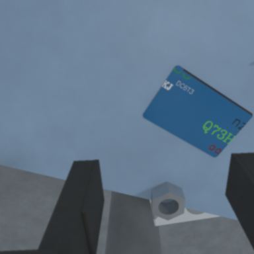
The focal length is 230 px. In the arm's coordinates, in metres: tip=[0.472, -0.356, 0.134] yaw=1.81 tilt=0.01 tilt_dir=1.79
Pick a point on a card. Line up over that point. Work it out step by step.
Card: at (196, 112)
Spot straight below the gripper: (146, 92)
Error right in the image ~ 0.044 m
Error up in the image ~ -0.020 m
Image right, in the arm's axes = (cos(yaw), sin(yaw)) = (cos(1.81), sin(1.81)) = (-0.237, 0.972)
Image up, in the arm's axes = (-sin(yaw), cos(yaw)) = (-0.972, -0.237)
Move = error right * image right + error up * image up = 0.044 * (-0.237, 0.972) + (-0.020) * (-0.972, -0.237) = (0.009, 0.048) m
New position = tip + move = (0.472, -0.356) + (0.009, 0.048) = (0.481, -0.308) m
Length of the move = sqrt(0.009**2 + 0.048**2) = 0.049 m
Lined up before moving (within 0.02 m)? 0.049 >= 0.02, so no
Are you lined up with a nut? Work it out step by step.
Nut: at (170, 206)
Spot straight below the gripper: (146, 92)
Error right in the image ~ 0.022 m
Error up in the image ~ -0.123 m
Image right, in the arm's axes = (cos(yaw), sin(yaw)) = (cos(1.81), sin(1.81)) = (-0.237, 0.972)
Image up, in the arm's axes = (-sin(yaw), cos(yaw)) = (-0.972, -0.237)
Move = error right * image right + error up * image up = 0.022 * (-0.237, 0.972) + (-0.123) * (-0.972, -0.237) = (0.114, 0.051) m
New position = tip + move = (0.472, -0.356) + (0.114, 0.051) = (0.586, -0.305) m
Length of the move = sqrt(0.114**2 + 0.051**2) = 0.125 m
Lined up (within 0.02 m)? 0.125 >= 0.02, so no
